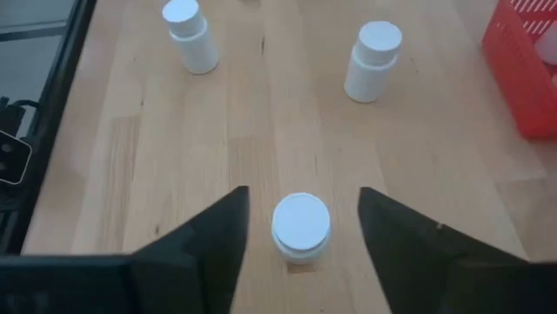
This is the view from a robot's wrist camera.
1. Tell me the x, y and z of the bottle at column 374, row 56 as seen from the camera, in centimetres, with x right, y up, z forward.
[8.1, 8.5, 23.5]
